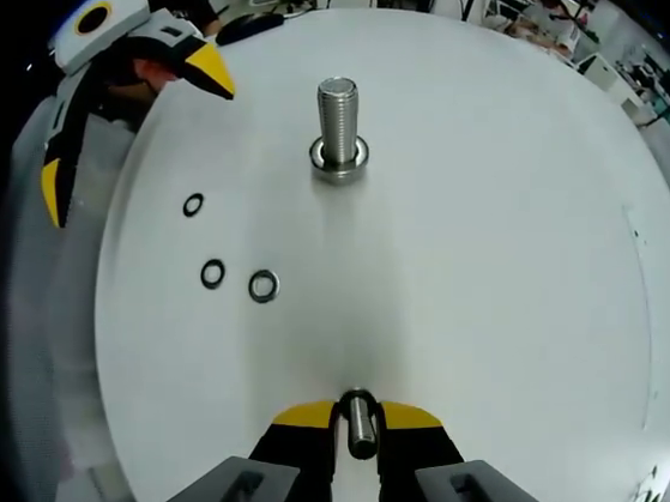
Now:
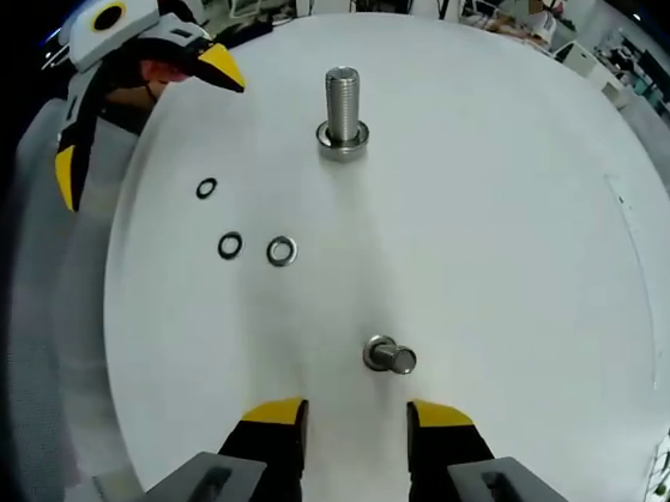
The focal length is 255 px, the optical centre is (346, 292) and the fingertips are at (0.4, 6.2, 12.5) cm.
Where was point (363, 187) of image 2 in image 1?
[359, 213]
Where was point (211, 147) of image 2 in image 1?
[202, 156]
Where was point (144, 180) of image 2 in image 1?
[136, 188]
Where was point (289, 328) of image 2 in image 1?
[271, 354]
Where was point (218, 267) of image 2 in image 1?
[200, 296]
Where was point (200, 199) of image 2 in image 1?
[187, 217]
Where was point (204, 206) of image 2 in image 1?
[190, 225]
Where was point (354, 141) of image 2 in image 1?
[351, 164]
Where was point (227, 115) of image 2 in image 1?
[221, 120]
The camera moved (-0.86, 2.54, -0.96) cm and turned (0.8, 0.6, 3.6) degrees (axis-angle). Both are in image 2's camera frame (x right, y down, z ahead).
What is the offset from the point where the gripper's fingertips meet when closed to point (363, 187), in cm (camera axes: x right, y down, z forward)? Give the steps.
In image 1: (359, 213)
Lens distortion: too large to triangulate
Depth: about 15.9 cm
Right of the camera: about 1.2 cm
Down from the camera: about -7.0 cm
Offset = (right, down, depth) - fingertips = (1.2, -7.0, 15.9) - (0.4, 6.2, 12.5) = (0.8, -13.2, 3.4) cm
Between the fingers? no
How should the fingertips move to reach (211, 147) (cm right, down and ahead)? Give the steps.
In image 1: (202, 156)
Lens distortion: too large to triangulate
Depth: about 17.2 cm
Right of the camera: about -11.7 cm
Down from the camera: about -12.5 cm
Offset = (right, down, depth) - fingertips = (-11.7, -12.5, 17.2) - (0.4, 6.2, 12.5) = (-12.1, -18.7, 4.7) cm
Between the fingers? no
